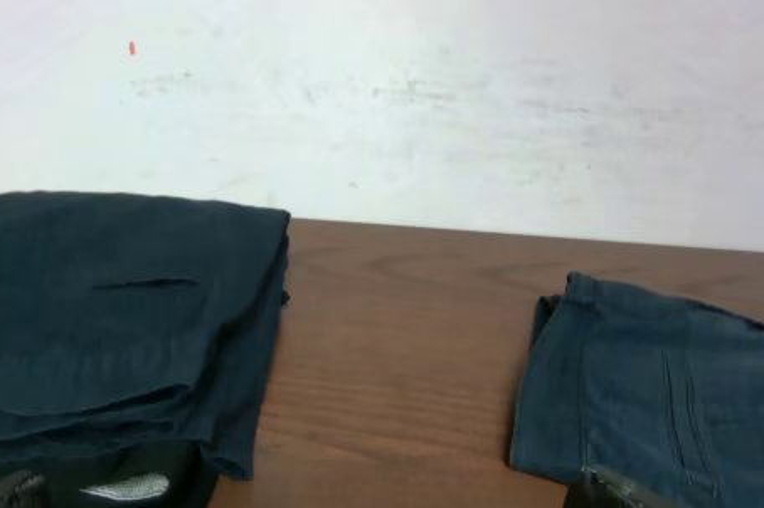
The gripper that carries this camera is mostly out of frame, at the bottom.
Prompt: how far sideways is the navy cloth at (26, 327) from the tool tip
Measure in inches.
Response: Just about 6.5 inches left.

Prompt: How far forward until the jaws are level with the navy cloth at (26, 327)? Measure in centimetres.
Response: Close to 20.5 centimetres.

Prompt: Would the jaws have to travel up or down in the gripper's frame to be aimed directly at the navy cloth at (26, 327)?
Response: Move down.

